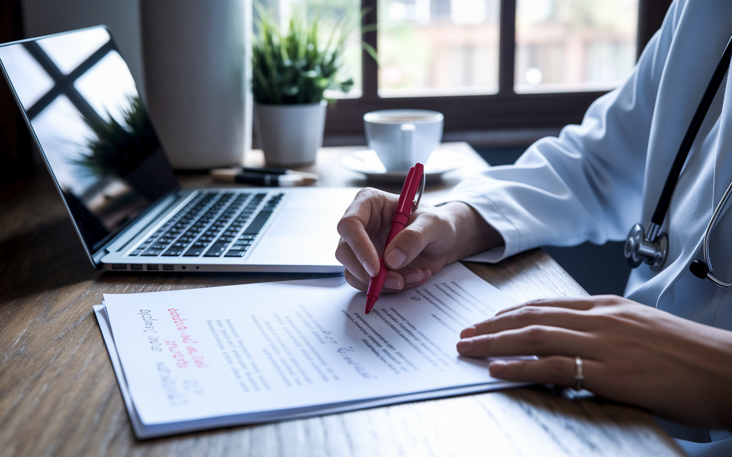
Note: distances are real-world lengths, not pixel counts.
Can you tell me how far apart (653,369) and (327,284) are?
316 mm

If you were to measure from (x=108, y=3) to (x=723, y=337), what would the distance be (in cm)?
135

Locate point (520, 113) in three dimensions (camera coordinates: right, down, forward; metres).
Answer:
(0.46, -0.34, 1.67)

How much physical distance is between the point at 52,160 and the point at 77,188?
0.04 metres

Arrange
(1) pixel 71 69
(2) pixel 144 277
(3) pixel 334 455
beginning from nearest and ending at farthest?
(3) pixel 334 455 → (2) pixel 144 277 → (1) pixel 71 69

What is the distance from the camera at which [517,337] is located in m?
0.43

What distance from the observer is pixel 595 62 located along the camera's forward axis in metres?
1.72

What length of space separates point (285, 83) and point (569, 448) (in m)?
0.90

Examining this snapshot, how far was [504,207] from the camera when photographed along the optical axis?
0.72 metres

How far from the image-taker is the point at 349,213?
0.59 meters

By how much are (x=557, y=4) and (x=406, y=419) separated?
158 cm

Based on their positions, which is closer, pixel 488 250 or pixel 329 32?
pixel 488 250

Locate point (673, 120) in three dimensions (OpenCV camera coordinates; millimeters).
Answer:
(415, -146, 757)

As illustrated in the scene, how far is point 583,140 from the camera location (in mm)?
889

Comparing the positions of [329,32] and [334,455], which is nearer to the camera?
[334,455]

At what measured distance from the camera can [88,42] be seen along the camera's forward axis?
2.76 ft

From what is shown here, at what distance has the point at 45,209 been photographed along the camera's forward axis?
3.09 ft

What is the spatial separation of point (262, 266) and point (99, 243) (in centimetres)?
20

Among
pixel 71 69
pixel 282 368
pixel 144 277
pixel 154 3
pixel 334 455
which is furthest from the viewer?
pixel 154 3

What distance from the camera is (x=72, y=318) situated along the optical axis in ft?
1.73

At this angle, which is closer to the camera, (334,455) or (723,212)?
(334,455)

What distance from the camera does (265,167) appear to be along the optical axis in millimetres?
1076

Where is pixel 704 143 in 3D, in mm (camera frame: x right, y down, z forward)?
(430, -108, 711)
